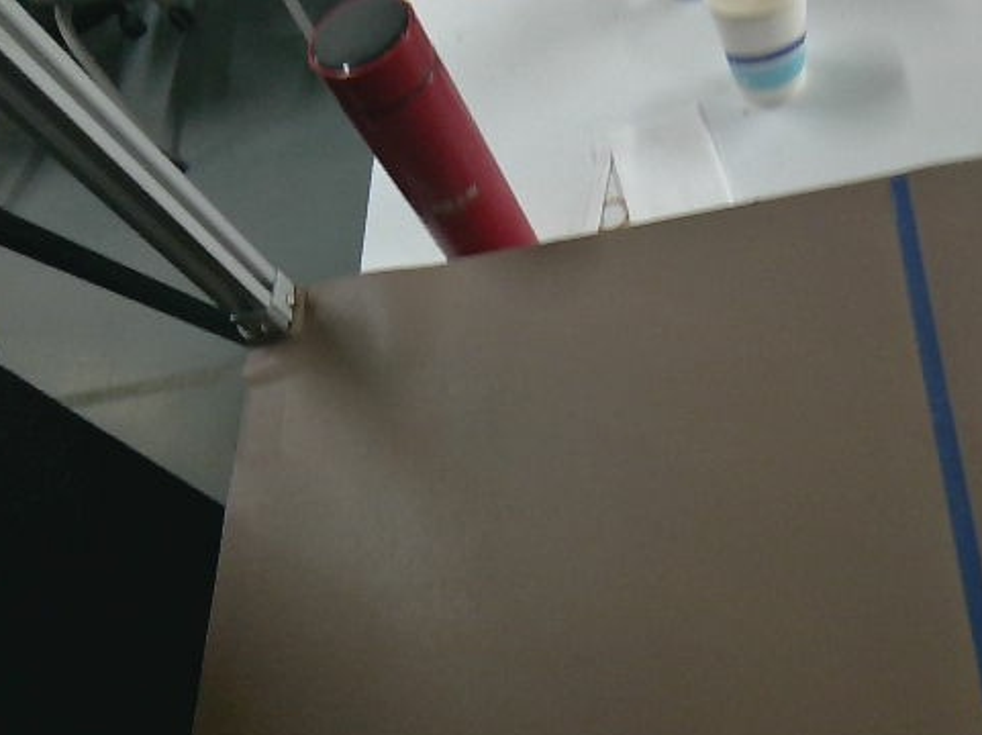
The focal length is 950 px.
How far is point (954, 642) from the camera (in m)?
0.406
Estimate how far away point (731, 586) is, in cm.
44.4
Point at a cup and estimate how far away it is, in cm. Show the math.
Pixel: (762, 29)
Edge pixels: (725, 52), (805, 52)
Apparent size = 805 - 725 = 80 px
True size ≈ 5.7 cm
Distance from the camera = focal length × true size / apparent size = 950 × 5.7 / 80 = 67.7 cm
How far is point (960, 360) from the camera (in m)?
0.455
